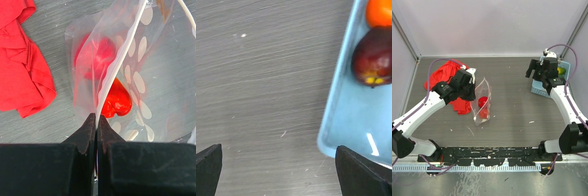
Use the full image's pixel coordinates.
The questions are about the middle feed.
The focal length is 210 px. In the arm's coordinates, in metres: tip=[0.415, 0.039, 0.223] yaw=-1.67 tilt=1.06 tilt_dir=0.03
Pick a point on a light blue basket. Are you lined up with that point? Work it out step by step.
Light blue basket: at (347, 120)
Where the gripper would land if it went straight down: (307, 156)
Error right in the picture ~ 0.067 m
Error up in the picture ~ 0.058 m
Picture right, in the arm's axes = (cos(yaw), sin(yaw)) = (cos(-1.67), sin(-1.67)) = (-0.099, -0.995)
Picture up, in the arm's axes = (-sin(yaw), cos(yaw)) = (0.995, -0.099)
Move = error right * picture right + error up * picture up = 0.067 * (-0.099, -0.995) + 0.058 * (0.995, -0.099) = (0.051, -0.072) m
Target = tip + move = (0.415, 0.039) + (0.051, -0.072) = (0.466, -0.033) m
Distance to move = sqrt(0.051**2 + (-0.072)**2) = 0.088 m
Lined up (within 0.02 m)? 0.088 >= 0.02, so no
